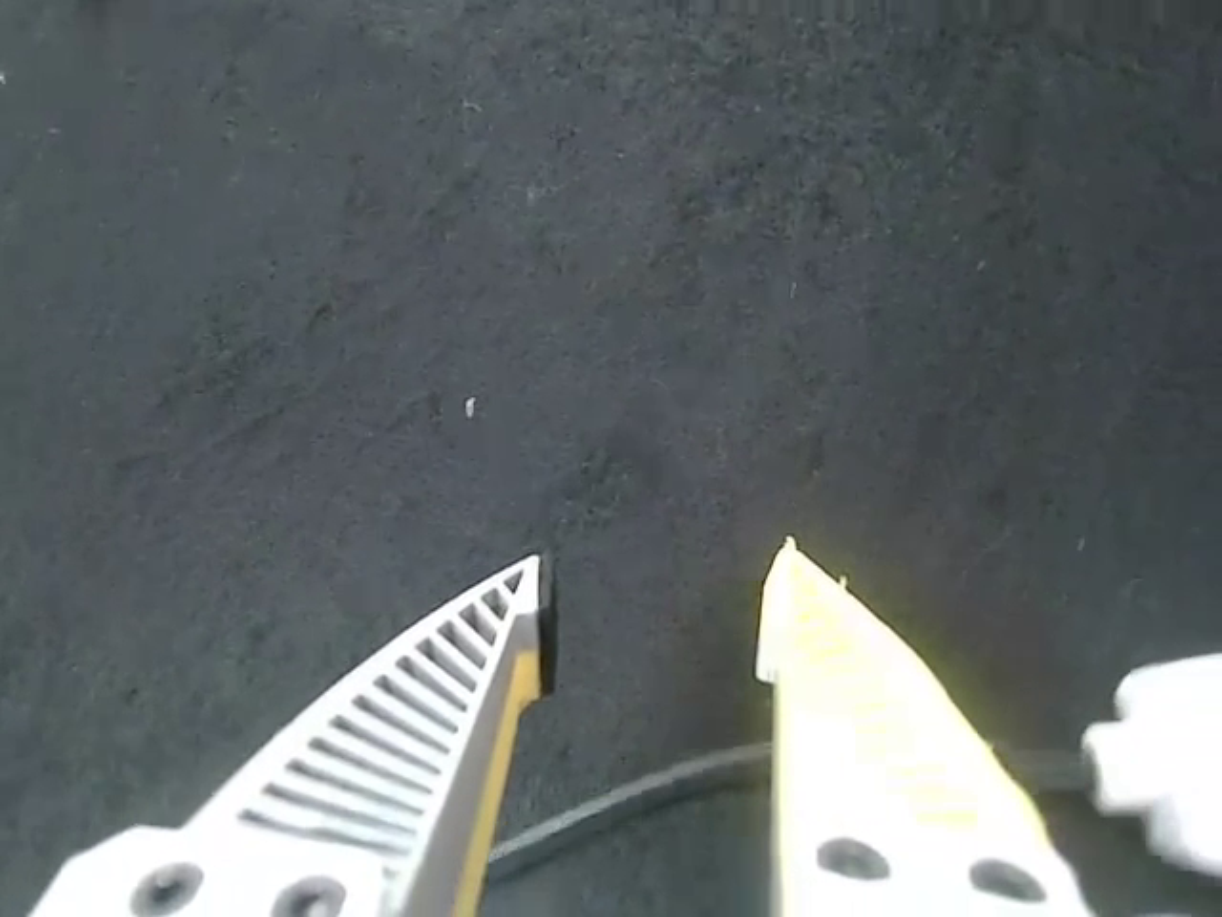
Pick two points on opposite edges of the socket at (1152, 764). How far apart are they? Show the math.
Real span: about 2.8 cm
Opposite edges: (1152, 665), (1152, 851)
Span in the image = 851 - 665 = 186 px
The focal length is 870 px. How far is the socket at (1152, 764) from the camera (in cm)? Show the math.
Distance = focal length * real span / span in the image = 870 * 2.8 / 186 = 13.1 cm
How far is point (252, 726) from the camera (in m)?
0.17
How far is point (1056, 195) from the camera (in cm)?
17.2
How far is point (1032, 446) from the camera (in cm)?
15.8
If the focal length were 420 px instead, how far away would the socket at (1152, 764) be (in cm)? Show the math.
Distance = focal length * real span / span in the image = 420 * 2.8 / 186 = 6.3 cm
